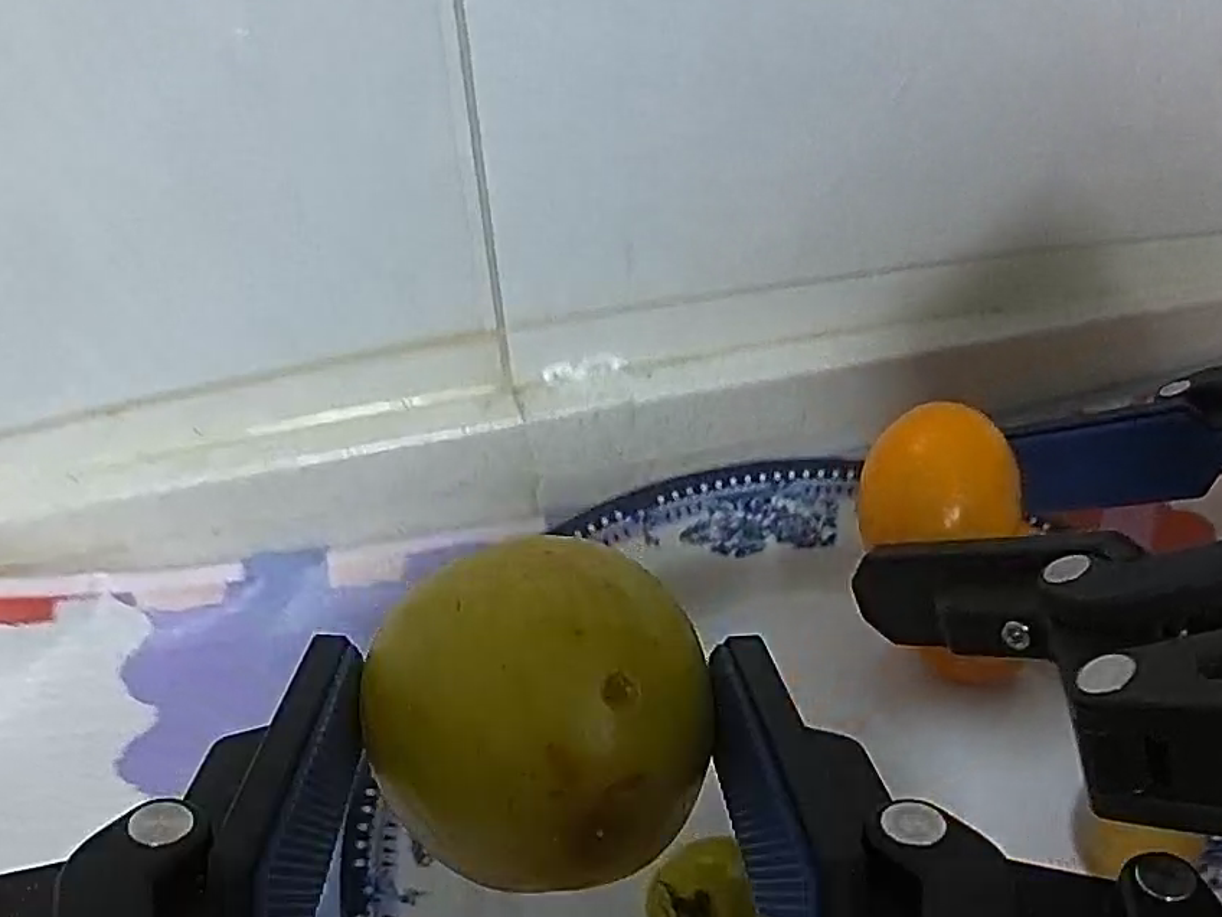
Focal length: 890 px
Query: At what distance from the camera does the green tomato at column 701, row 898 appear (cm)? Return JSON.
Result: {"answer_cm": 14.6}
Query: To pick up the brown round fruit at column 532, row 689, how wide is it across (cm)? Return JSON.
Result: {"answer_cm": 4.3}
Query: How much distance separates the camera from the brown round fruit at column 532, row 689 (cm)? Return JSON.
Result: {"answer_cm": 9.4}
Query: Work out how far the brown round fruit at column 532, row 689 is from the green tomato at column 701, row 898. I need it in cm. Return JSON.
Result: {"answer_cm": 8.4}
